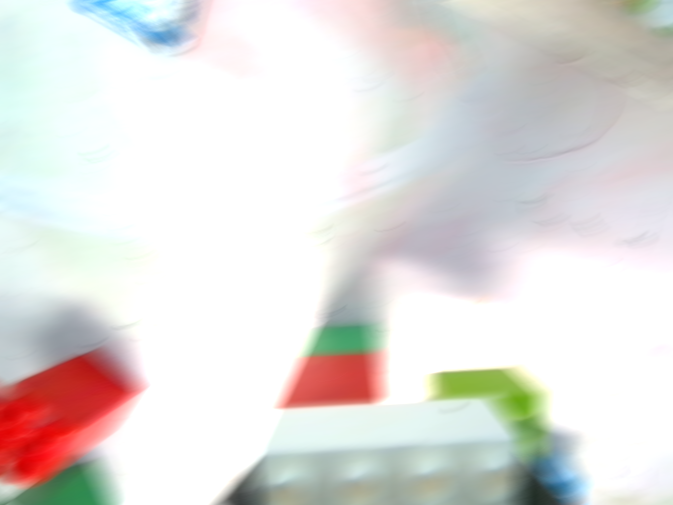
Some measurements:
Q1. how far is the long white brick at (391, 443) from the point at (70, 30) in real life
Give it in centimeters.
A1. 23.0 cm

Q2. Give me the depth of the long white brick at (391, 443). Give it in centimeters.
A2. 6.7 cm

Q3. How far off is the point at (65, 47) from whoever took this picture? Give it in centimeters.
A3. 18.9 cm

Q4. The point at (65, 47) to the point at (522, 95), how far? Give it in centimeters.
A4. 22.6 cm

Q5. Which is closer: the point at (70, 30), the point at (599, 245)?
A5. the point at (599, 245)

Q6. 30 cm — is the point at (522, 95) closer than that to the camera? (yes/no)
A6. yes

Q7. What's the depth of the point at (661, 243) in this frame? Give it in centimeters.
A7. 15.0 cm

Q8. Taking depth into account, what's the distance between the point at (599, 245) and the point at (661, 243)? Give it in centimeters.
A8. 3.2 cm

